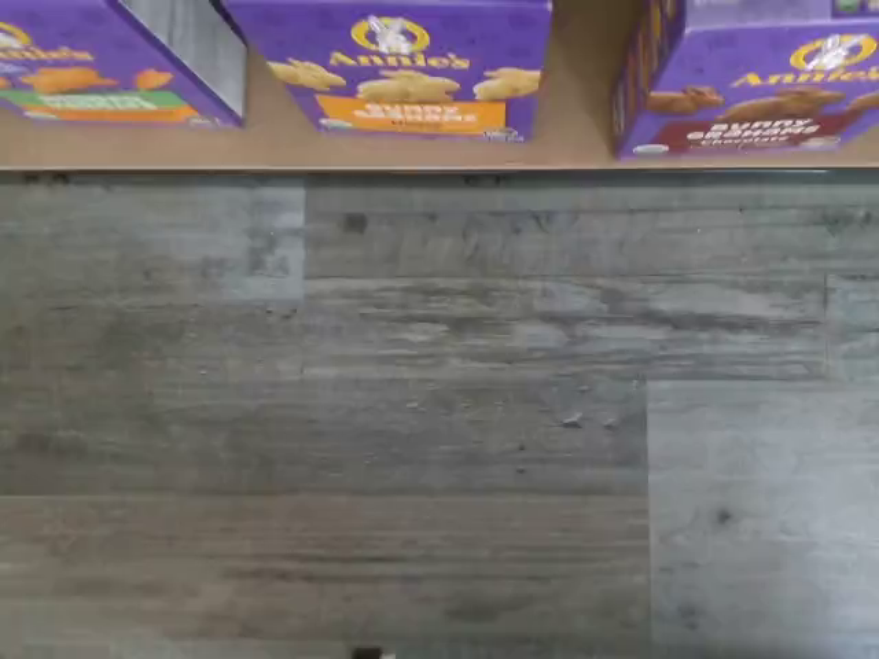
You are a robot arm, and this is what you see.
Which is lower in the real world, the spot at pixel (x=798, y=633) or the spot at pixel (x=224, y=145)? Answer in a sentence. The spot at pixel (x=798, y=633) is lower.
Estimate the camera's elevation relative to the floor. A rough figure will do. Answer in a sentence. It's 60cm up.
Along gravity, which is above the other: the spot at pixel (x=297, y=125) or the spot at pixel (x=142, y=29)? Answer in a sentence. It's the spot at pixel (x=142, y=29).
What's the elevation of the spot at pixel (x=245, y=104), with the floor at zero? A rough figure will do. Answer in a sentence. Its height is 7cm.
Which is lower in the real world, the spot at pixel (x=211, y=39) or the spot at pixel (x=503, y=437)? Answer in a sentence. It's the spot at pixel (x=503, y=437).
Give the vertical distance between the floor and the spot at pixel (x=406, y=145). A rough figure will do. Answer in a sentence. Its height is 7cm.
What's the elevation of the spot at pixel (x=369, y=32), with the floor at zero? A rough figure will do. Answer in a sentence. It's 24cm up.
